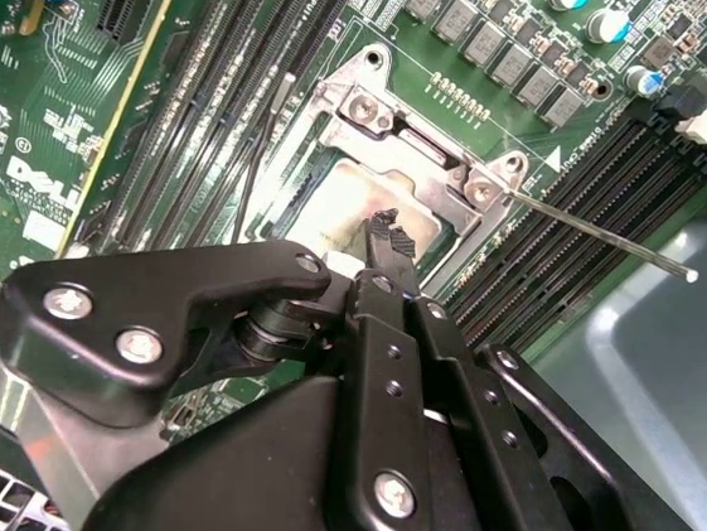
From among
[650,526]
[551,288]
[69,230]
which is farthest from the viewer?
[551,288]

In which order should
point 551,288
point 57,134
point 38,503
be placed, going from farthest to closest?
point 38,503, point 551,288, point 57,134

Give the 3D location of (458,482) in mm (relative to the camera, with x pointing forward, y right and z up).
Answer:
(82, 17, -36)

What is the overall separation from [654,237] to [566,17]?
0.08 meters

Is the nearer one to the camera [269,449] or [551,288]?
[269,449]

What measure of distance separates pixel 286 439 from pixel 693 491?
117 millimetres

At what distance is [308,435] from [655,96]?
5.64 inches

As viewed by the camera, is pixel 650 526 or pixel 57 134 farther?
pixel 57 134

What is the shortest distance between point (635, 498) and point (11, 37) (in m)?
0.20

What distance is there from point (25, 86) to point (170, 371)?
136 millimetres

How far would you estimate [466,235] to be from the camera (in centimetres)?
17.2

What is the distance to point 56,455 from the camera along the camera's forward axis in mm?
64

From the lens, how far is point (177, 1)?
119 mm

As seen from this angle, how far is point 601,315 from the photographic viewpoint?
187 millimetres

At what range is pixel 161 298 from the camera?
8.1 cm

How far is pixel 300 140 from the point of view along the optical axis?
16.0 centimetres

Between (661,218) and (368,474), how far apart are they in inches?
5.94

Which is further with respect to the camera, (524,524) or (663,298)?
(663,298)

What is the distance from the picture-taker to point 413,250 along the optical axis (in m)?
0.16

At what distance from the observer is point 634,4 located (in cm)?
14.1

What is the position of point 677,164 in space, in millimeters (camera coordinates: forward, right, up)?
(159, 102, 32)

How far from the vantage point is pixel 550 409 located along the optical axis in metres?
0.11

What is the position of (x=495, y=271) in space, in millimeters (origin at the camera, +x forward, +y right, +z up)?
(179, 51, -2)
